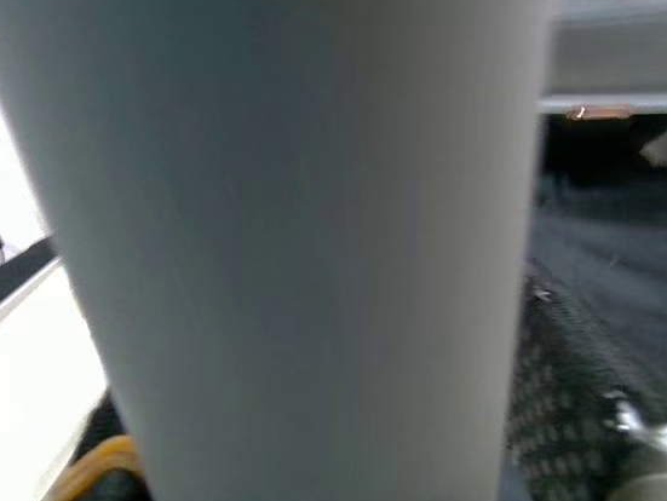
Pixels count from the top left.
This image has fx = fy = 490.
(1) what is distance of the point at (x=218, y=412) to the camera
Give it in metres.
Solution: 0.063 metres
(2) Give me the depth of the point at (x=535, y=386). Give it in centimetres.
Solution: 6.9 centimetres
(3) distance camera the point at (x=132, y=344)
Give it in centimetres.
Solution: 6.0 centimetres
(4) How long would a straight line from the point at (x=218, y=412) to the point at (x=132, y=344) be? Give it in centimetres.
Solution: 1.4 centimetres
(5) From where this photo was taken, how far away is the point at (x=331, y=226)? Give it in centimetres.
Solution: 5.2 centimetres
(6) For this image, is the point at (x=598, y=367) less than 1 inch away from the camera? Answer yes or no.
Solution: no
